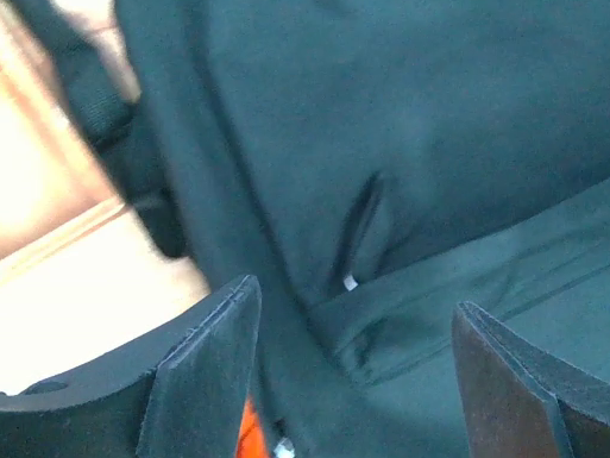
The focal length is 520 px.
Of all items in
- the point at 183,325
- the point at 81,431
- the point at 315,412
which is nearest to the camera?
the point at 81,431

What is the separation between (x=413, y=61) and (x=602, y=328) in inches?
6.21

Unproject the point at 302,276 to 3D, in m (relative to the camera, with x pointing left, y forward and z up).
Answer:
(0.000, 0.200, -0.018)

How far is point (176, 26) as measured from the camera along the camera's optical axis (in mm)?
209

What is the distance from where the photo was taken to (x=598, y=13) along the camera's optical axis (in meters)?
0.24

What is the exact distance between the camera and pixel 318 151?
0.21 m

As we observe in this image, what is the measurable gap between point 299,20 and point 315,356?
0.13 metres

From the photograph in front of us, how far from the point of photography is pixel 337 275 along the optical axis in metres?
0.20

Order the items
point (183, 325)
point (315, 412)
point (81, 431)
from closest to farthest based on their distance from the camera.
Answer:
point (81, 431), point (183, 325), point (315, 412)

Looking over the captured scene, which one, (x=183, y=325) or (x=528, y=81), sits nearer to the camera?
(x=183, y=325)

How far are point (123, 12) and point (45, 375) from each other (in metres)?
0.18

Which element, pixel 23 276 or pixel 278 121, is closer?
pixel 278 121

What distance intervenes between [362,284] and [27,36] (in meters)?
0.20

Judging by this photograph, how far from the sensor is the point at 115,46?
27.2cm

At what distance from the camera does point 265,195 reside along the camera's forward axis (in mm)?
200

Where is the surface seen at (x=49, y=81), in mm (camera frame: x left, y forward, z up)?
(123, 261, 71)

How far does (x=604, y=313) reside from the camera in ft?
0.78

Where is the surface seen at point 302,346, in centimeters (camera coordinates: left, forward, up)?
(0.0, 19.7, -4.5)

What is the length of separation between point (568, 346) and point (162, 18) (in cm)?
23.1

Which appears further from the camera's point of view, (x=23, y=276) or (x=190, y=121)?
(x=23, y=276)

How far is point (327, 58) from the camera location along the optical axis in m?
0.21

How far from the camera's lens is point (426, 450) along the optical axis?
20.8 centimetres

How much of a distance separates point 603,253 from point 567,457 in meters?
0.20
